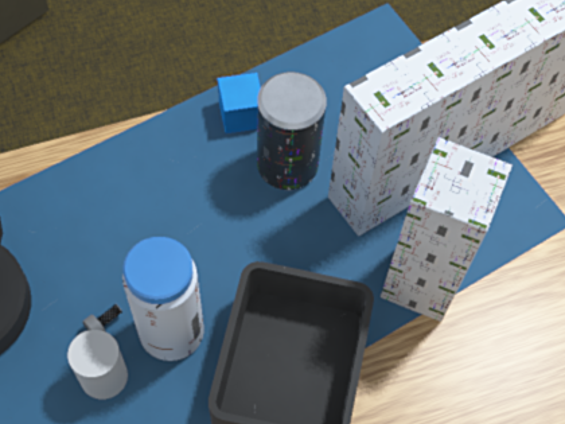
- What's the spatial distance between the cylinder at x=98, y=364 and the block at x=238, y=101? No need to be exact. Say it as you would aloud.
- thirteen inches
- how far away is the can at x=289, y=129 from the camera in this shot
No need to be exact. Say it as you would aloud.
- thirty-five inches
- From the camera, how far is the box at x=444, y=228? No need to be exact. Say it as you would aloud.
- thirty inches
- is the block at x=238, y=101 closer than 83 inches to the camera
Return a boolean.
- true
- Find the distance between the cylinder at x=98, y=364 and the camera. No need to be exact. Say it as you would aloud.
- thirty-two inches
